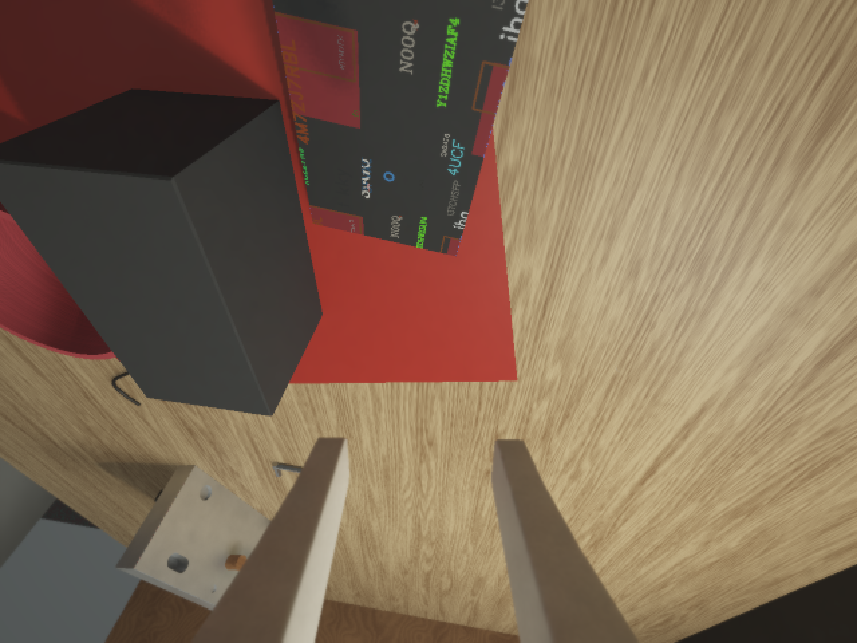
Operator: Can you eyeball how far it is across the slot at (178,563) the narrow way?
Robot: about 1.5 centimetres
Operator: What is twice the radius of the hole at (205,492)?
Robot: about 1.7 centimetres
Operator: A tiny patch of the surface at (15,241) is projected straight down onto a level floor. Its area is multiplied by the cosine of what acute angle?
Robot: about 85 deg
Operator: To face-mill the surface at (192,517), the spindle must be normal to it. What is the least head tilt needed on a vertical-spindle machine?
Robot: about 90 deg
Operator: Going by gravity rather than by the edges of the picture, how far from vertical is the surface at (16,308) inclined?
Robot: about 5 deg
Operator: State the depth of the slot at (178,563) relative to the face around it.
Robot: about 1.7 centimetres
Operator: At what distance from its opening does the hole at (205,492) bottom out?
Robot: about 0.6 centimetres
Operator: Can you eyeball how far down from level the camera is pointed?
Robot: about 46 deg
